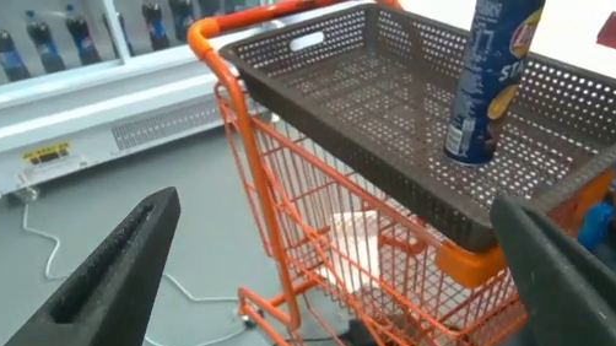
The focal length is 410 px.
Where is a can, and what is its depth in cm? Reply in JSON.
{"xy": [506, 20], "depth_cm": 40.4}
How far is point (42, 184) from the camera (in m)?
1.71
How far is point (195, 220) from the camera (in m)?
1.55
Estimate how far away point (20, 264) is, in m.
1.41
